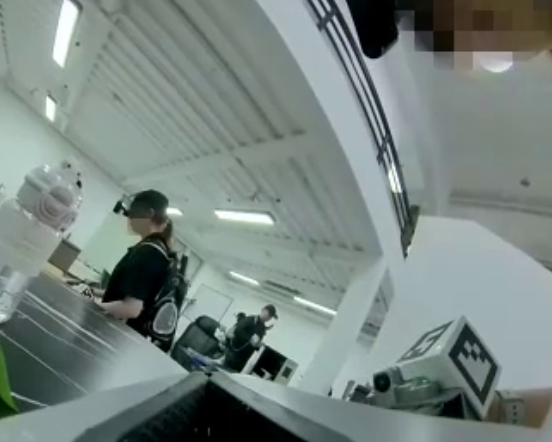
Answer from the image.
Estimate how far from the lens the spot at pixel (x=71, y=112) is. (Unit: m) Answer: approximately 3.7 meters
Estimate how far from the lens the spot at pixel (x=413, y=79) is. (Unit: m) Answer: approximately 3.3 meters
Estimate how far from the lens the spot at pixel (x=105, y=69) is. (Unit: m) Answer: approximately 2.5 meters
Estimate how far from the lens the spot at pixel (x=348, y=54) is. (Unit: m) Answer: approximately 2.4 meters
Estimate how far from the lens the spot at pixel (x=138, y=121) is. (Unit: m) Answer: approximately 3.2 meters
Estimate how far from the lens the spot at pixel (x=241, y=274) is. (Unit: m) Answer: approximately 5.0 meters
Say how far the spot at pixel (x=105, y=69) is from the spot at pixel (x=413, y=79). (Unit: m) Answer: approximately 3.9 meters
What's the range from the camera to the spot at pixel (x=114, y=238), in m? Answer: approximately 4.7 meters
